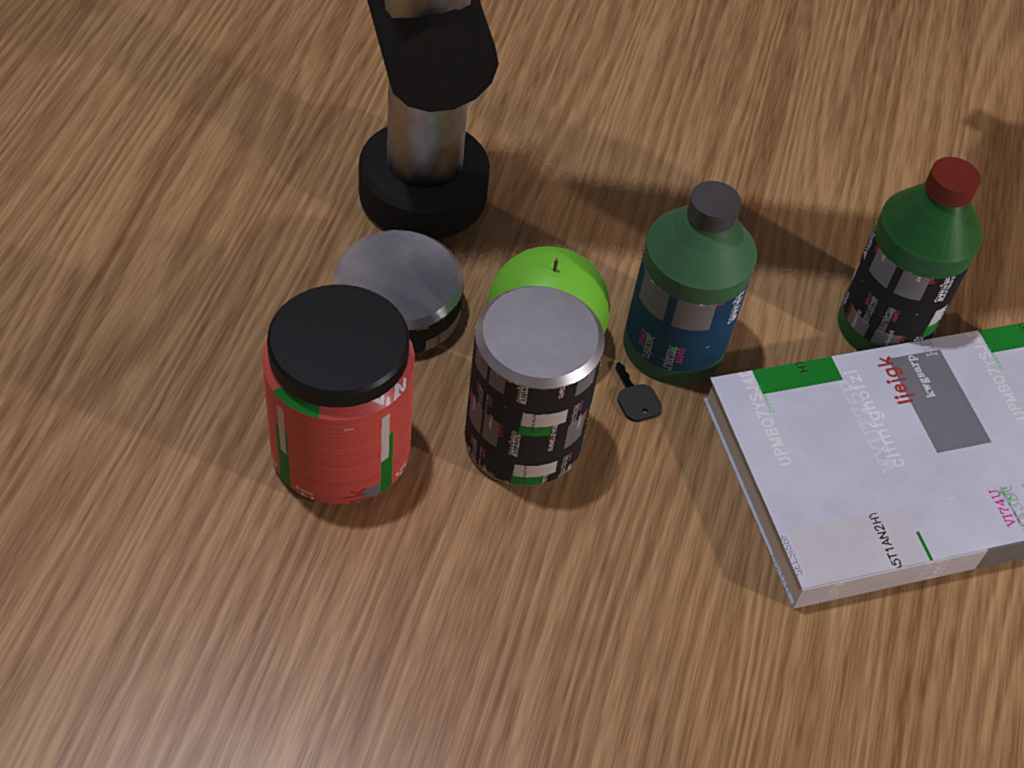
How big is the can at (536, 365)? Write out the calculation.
Actual size: about 12.4 cm
Edges: (523, 485), (545, 287)
Apparent size = sqrt((545 - 523)^2 + (485 - 287)^2) = 199 px
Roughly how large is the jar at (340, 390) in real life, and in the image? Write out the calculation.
Actual size: about 13.2 cm
Edges: (331, 285), (351, 502)
Apparent size = sqrt((351 - 331)^2 + (502 - 285)^2) = 218 px
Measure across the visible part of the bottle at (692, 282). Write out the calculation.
Actual size: about 6.6 cm
Edges: (640, 265), (743, 299)
Apparent size = sqrt((743 - 640)^2 + (299 - 265)^2) = 108 px
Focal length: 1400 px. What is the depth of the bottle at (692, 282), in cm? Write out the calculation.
Distance from the camera = focal length * actual size / apparent size = 1400 * 6.6 / 108 = 85.6 cm
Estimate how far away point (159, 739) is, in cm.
74.7
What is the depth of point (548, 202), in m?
1.005
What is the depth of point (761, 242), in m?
1.000
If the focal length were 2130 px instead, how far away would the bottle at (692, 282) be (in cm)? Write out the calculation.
Distance from the camera = focal length * actual size / apparent size = 2130 * 6.6 / 108 = 130.2 cm
